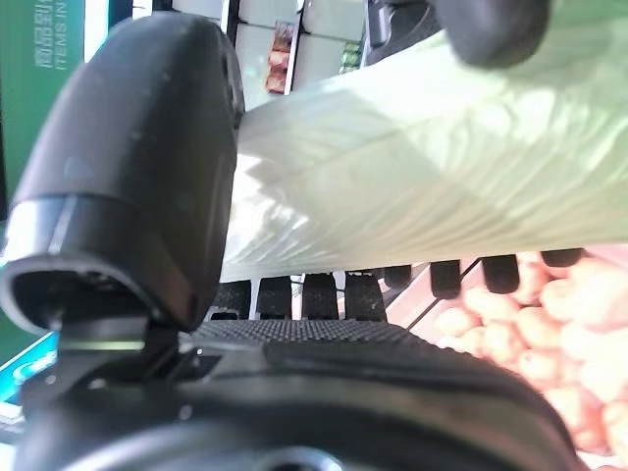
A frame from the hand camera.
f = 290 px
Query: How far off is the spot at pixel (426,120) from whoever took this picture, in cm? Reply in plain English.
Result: The depth of the spot at pixel (426,120) is 8.5 cm.
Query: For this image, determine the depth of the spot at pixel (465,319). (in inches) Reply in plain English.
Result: The spot at pixel (465,319) is at a depth of 21.3 in.
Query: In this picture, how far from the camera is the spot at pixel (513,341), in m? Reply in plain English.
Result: From the lens, the spot at pixel (513,341) is about 0.434 m away.
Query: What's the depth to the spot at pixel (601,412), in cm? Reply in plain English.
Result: The camera sees the spot at pixel (601,412) at a depth of 30.6 cm.
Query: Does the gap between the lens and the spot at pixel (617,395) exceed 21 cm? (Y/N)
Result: Y
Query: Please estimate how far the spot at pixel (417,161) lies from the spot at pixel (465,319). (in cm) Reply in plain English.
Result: The estimated distance from the spot at pixel (465,319) to the spot at pixel (417,161) is 56.3 cm.
